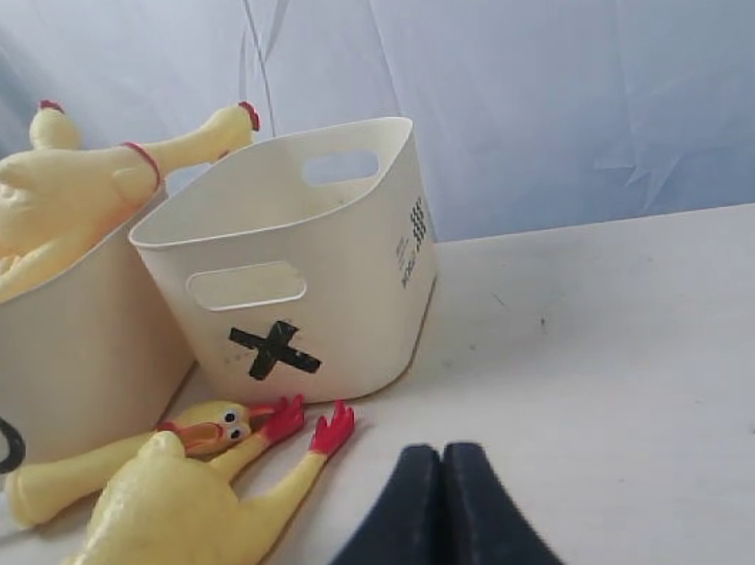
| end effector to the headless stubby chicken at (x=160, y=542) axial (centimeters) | 17.4 |
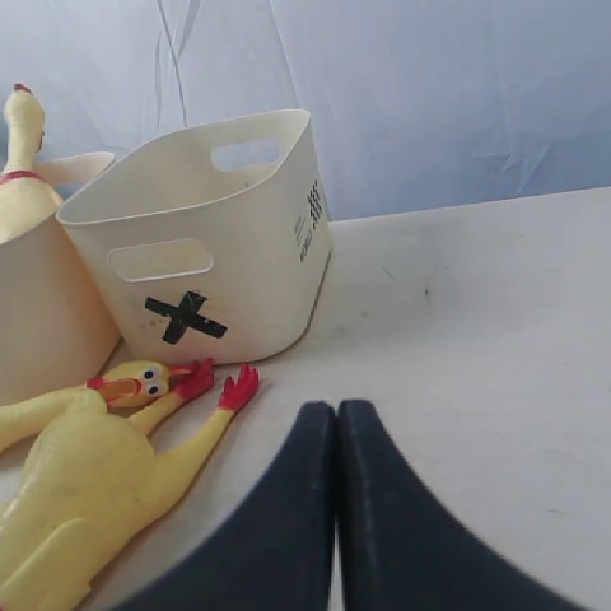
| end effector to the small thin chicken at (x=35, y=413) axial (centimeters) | 29.1 |
